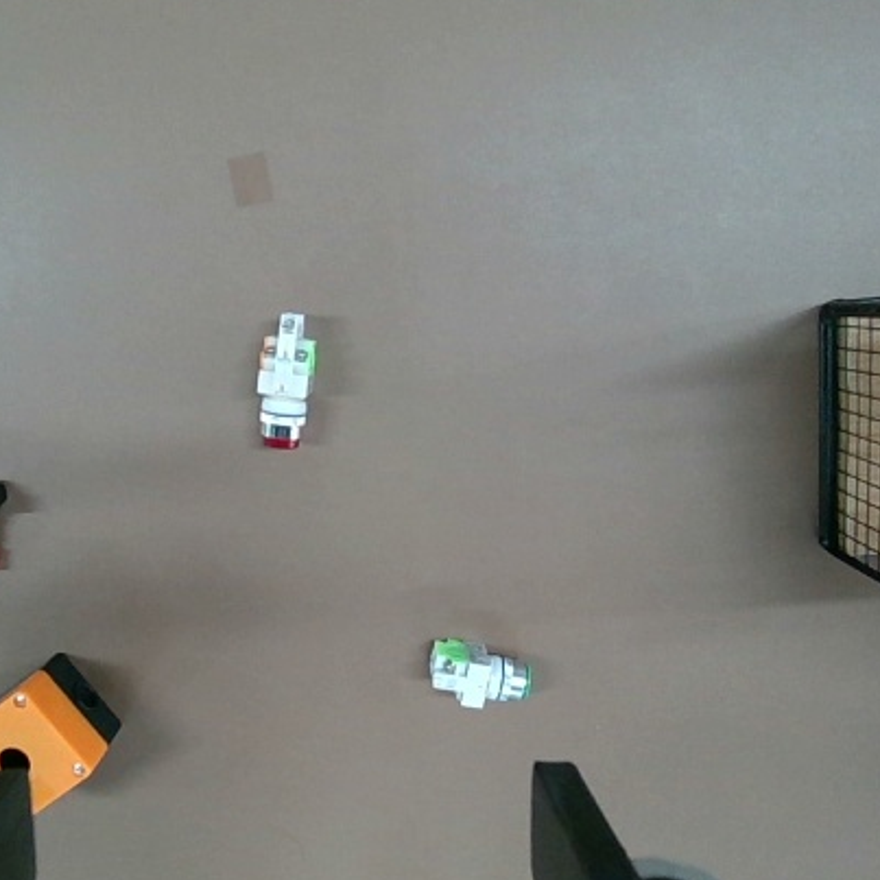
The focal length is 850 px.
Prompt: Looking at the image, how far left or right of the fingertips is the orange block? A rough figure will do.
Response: left: 17 centimeters

